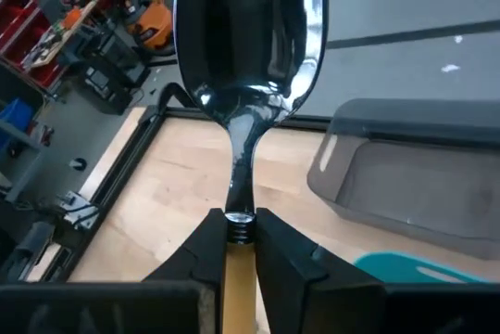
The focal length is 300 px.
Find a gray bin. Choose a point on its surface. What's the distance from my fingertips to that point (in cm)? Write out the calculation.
Where the fingertips would meet: pixel (237, 221), depth ~ 10.9 cm
Gray bin: pixel (406, 173), depth ~ 37.6 cm
Forward = object depth - fingertip depth = 37.6 - 10.9 = 26.7 cm
Right of the fingertips ~ 23.8 cm
Down from the fingertips ~ -1.4 cm
Distance = sqrt(forward**2 + right**2 + down**2) = sqrt(26.7**2 + 23.8**2 + (-1.4)**2) = 35.8 cm
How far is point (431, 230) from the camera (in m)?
0.320
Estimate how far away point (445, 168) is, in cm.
35.4
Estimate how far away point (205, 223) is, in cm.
9.2
